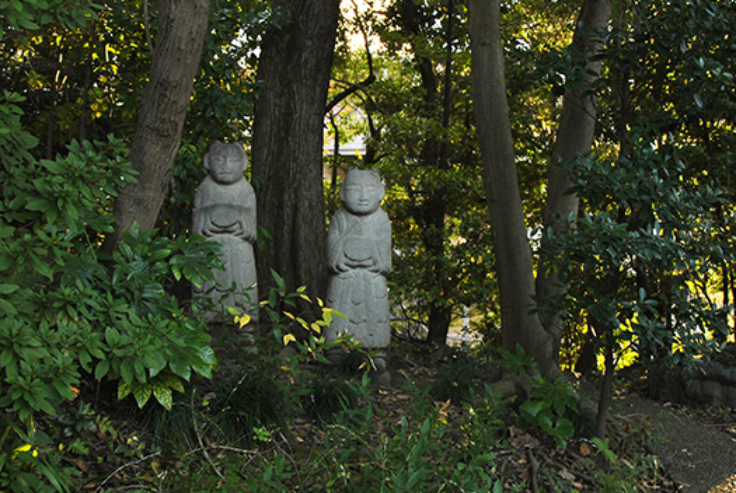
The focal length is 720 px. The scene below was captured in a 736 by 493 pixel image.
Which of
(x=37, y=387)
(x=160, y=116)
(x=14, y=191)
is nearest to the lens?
(x=37, y=387)

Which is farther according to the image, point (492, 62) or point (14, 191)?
point (492, 62)

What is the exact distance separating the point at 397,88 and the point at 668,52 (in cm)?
495

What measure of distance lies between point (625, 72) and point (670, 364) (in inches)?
68.1

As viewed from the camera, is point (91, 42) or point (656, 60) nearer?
point (656, 60)

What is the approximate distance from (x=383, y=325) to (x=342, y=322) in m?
0.30

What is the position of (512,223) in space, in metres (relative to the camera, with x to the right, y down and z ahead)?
(1.00, -0.16, 4.94)

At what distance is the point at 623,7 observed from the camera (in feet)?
13.6

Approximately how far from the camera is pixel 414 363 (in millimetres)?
5940

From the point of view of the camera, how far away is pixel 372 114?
31.0ft

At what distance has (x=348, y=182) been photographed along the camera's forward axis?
5019 mm

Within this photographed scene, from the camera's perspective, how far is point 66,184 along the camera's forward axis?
99.3 inches

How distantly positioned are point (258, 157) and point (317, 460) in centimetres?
295

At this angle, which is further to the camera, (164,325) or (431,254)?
(431,254)

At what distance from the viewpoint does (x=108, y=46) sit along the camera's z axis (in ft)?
20.0

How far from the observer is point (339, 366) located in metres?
4.85

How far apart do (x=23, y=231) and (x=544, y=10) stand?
7.21m

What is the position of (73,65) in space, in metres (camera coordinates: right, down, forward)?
(-2.70, -1.67, 6.56)

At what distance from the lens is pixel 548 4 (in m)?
8.50

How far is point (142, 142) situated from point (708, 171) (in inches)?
181

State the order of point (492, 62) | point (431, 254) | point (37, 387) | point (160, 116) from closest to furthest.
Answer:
point (37, 387) → point (160, 116) → point (492, 62) → point (431, 254)

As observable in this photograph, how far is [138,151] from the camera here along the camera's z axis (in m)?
3.78

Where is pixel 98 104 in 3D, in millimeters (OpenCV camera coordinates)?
(-2580, -1366, 6871)
